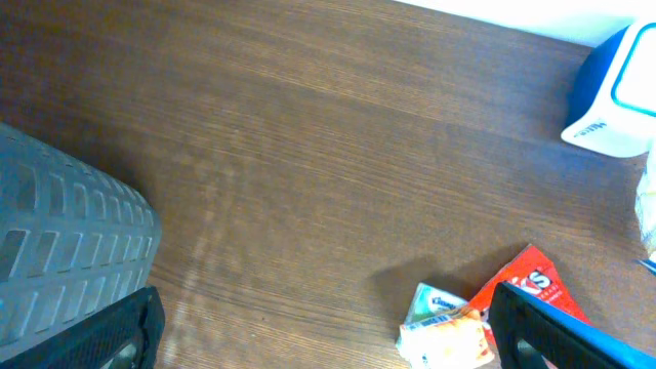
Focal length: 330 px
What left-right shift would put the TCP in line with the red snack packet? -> It's 22.0 cm to the right.
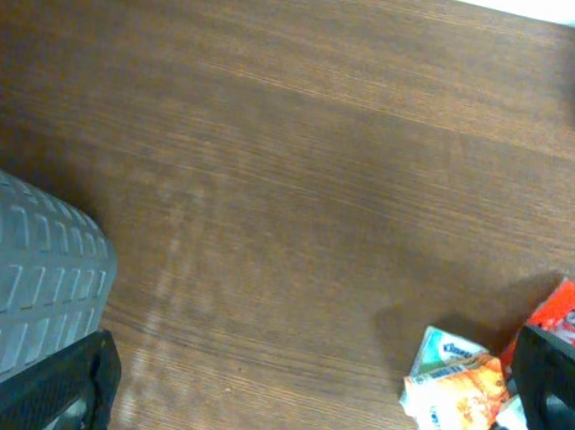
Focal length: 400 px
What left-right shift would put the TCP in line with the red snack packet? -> It's 22.4 cm to the right.
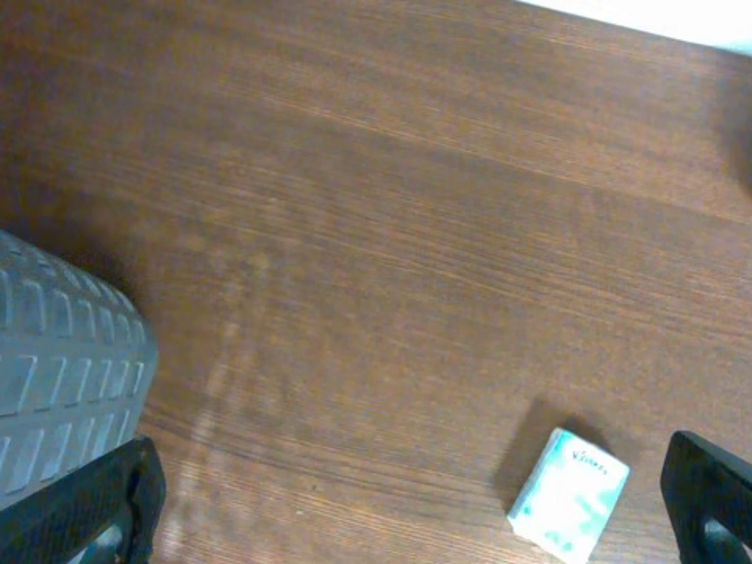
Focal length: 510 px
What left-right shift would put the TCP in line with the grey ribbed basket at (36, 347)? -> It's 16.9 cm to the left.
